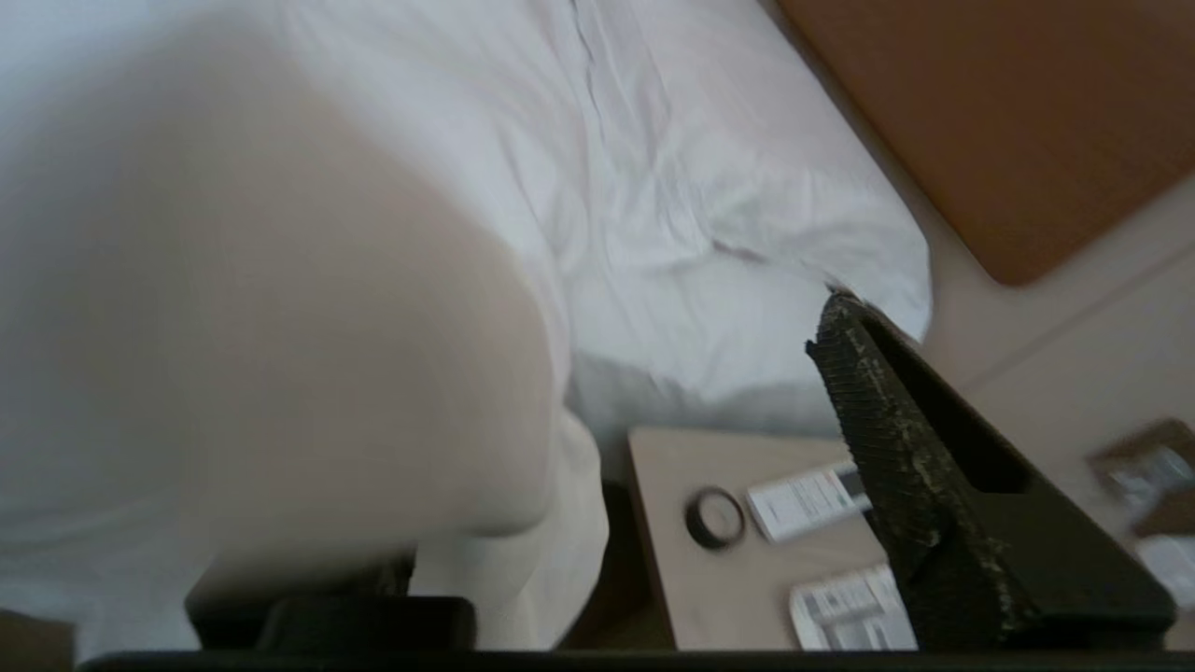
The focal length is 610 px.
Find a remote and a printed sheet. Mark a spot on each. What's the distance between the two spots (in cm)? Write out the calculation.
Remote: at (808, 498), depth: about 60.8 cm
Printed sheet: at (845, 611), depth: about 53.5 cm
Gap across the image: about 8.2 cm
Depth gap = 60.8 - 53.5 = 7.3 cm
Total distance = sqrt(gap across the image^2 + depth gap^2) = sqrt(8.2^2 + 7.3^2) = 11.0 cm
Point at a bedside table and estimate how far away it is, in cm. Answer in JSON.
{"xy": [747, 579], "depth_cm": 53.4}
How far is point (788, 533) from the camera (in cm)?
57.8
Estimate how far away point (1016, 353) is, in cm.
77.5
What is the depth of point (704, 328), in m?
0.639
